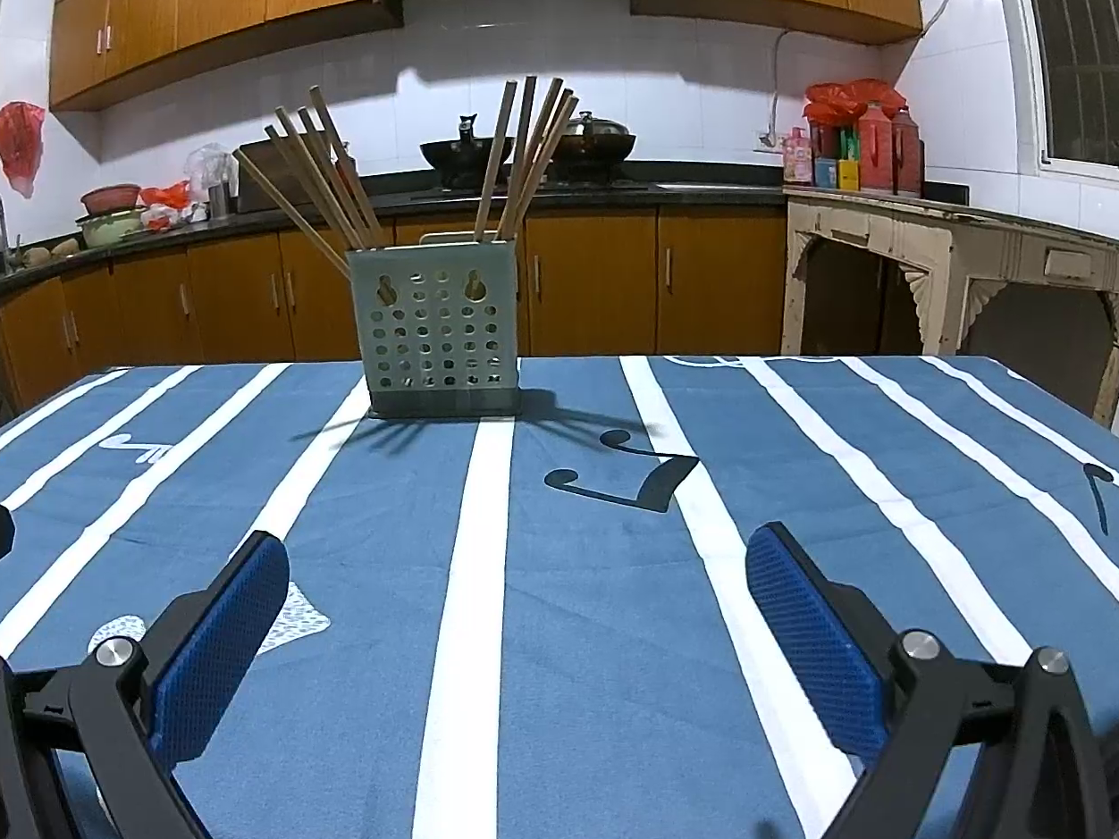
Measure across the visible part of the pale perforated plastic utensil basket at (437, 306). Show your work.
Physical span ≈ 12.9 cm
Edge pixels: (358, 329), (516, 322)
Span in the image = √((516 − 358)² + (329 − 322)²) = 158 px
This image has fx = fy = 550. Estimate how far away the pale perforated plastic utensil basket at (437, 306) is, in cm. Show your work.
Distance = focal length × physical span / span in the image = 550 × 12.9 / 158 = 44.9 cm
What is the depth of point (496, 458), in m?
0.392
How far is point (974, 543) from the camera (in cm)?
23.9
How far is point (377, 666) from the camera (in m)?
0.213
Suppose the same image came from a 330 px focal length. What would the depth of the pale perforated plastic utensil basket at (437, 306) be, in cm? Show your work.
Distance = focal length × physical span / span in the image = 330 × 12.9 / 158 = 26.9 cm
